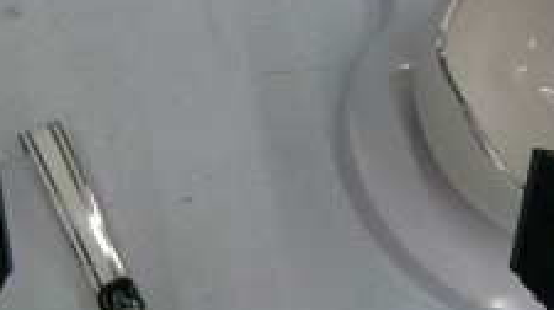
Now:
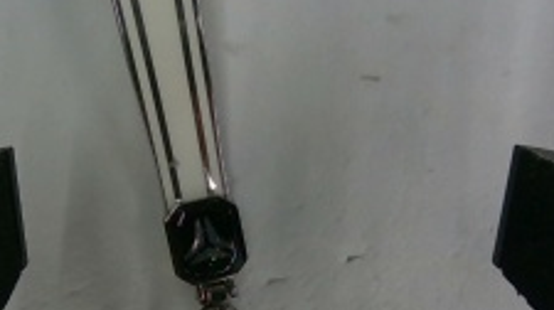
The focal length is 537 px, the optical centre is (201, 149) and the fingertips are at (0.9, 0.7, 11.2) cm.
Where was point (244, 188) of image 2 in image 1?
[136, 273]
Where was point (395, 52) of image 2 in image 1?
[195, 185]
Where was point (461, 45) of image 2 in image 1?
[227, 173]
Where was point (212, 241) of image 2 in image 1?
[124, 303]
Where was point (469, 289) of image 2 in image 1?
[277, 295]
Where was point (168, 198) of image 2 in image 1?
[94, 287]
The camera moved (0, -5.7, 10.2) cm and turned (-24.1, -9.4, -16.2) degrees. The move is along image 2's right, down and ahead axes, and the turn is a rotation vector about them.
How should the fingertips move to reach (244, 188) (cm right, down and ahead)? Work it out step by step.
Same point in image 1: (136, 273)
Lens distortion: small
Corrected for the turn = (136, 273) rotated by (24.1, 9.4, 16.2) degrees = (225, 36)
Parallax in y = 36 - 188 = -152 px
Pixels from centre = 36 - 149 = -113 px
Depth = (focal length * move down - pixels from centre * move ahead) / parallax = (537 * (-5.7) - (-113) * 10.2) / (-152) = (-3060.9 - (-1152.6)) / (-152) = -1908.3 / (-152) = 12.6 cm
Right of the camera = (x - centre x) * depth / focal length = (244 - 201) * 12.6 / 537 = 1.0 cm
Down from the camera = (y - centre y) * depth / focal length = (188 - 149) * 12.6 / 537 = 0.9 cm
Offset = (right, down, depth) - fingertips = (1.0, 0.9, 12.6) - (0.9, 0.7, 11.2) = (0.1, 0.2, 1.4) cm
Is that point where the fingertips would close? maybe
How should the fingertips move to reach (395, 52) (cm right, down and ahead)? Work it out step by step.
Same point in image 1: (195, 185)
Lens distortion: small
Corrected for the turn = (195, 185) rotated by (24.1, 9.4, 16.2) degrees = (310, -38)
Parallax in y = -38 - 52 = -90 px
Pixels from centre = -38 - 149 = -187 px
Depth = (focal length * move down - pixels from centre * move ahead) / parallax = (537 * (-5.7) - (-187) * 10.2) / (-90) = (-3060.9 - (-1907.4)) / (-90) = -1153.5 / (-90) = 12.8 cm
Right of the camera = (x - centre x) * depth / focal length = (395 - 201) * 12.8 / 537 = 4.6 cm
Down from the camera = (y - centre y) * depth / focal length = (52 - 149) * 12.8 / 537 = -2.3 cm
Offset = (right, down, depth) - fingertips = (4.6, -2.3, 12.8) - (0.9, 0.7, 11.2) = (3.7, -3.0, 1.6) cm
Is that point where the fingertips would close? no
